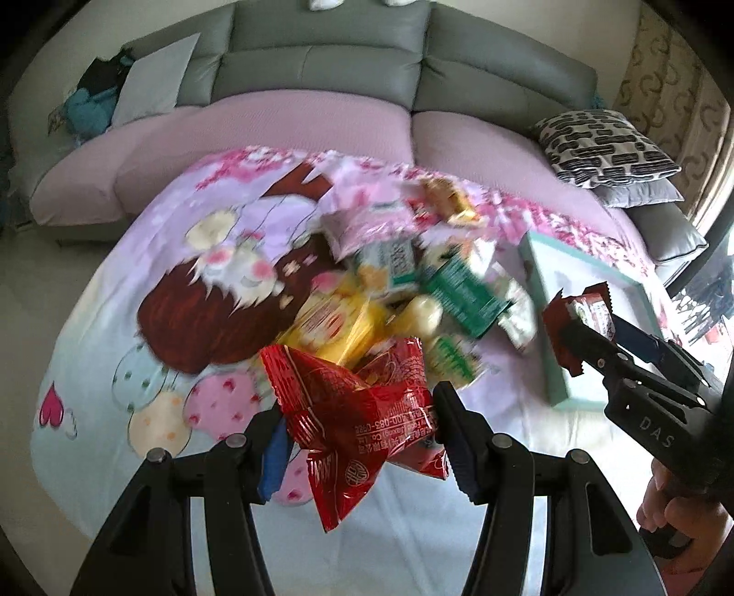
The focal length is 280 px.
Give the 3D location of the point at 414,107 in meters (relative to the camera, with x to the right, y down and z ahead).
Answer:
(0.170, -0.731, 0.784)

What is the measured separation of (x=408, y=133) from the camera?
622mm

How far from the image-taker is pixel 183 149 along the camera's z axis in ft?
1.501

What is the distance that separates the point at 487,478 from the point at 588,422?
249 mm

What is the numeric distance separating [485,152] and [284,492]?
696 millimetres

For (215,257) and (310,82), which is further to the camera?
(310,82)

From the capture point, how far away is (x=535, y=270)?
0.281 m

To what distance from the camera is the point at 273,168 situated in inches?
14.30

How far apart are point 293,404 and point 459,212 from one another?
308 millimetres

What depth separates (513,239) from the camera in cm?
34.1

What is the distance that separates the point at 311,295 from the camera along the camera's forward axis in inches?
9.93

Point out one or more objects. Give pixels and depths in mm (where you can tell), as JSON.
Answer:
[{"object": "teal tray", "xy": [557, 389], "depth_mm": 209}, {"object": "green packet", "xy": [464, 294], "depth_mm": 221}, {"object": "cartoon-print cloth", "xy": [115, 320]}, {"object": "crumpled red packet", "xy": [352, 413], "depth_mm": 86}, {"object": "yellow packet", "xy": [336, 325], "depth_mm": 191}]

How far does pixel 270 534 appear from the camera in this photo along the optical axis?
0.456ft

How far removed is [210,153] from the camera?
445 millimetres

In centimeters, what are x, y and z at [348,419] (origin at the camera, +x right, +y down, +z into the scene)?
(-0.6, 3.3, 8.6)

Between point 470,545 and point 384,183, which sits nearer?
point 470,545

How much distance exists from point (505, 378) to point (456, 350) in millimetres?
64

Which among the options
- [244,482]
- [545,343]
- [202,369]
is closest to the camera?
[244,482]
